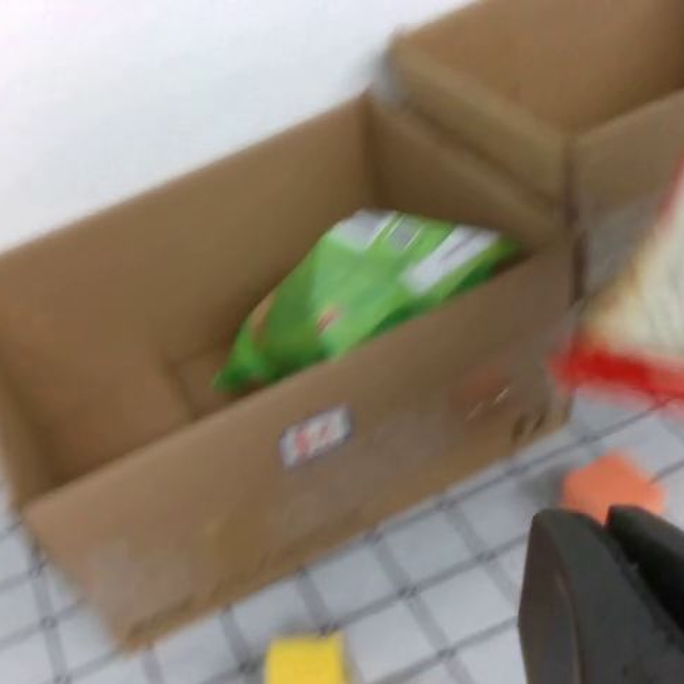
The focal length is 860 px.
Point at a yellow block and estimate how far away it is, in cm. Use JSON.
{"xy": [298, 659], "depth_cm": 42.9}
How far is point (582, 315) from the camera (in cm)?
46.9
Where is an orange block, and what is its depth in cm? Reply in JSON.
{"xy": [609, 483], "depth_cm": 46.3}
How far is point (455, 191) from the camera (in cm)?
51.7
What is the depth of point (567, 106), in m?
0.628
